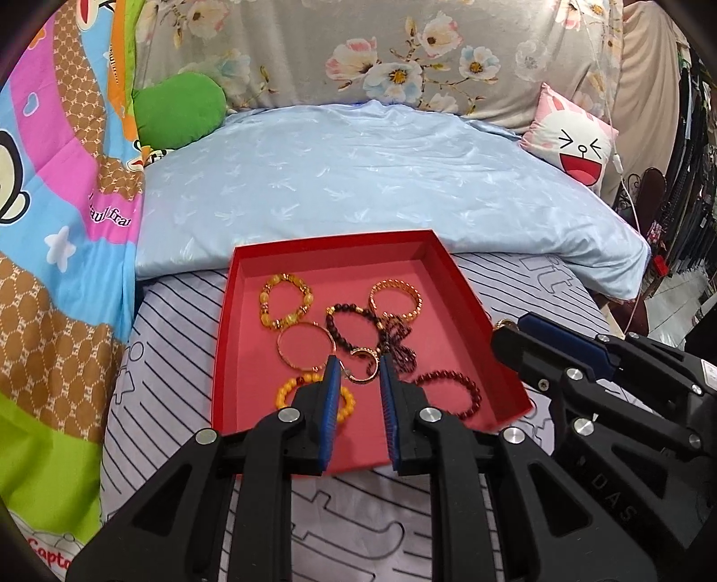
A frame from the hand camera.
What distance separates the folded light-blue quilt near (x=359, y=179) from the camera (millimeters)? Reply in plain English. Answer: Close to 439 mm.
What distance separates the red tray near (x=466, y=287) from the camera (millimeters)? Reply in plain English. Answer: Close to 262 mm.
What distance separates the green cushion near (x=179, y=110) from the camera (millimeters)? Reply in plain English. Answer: Close to 559 mm.
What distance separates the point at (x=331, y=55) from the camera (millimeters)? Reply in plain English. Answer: Close to 670 mm.
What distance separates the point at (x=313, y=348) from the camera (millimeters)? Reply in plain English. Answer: Close to 260 mm.
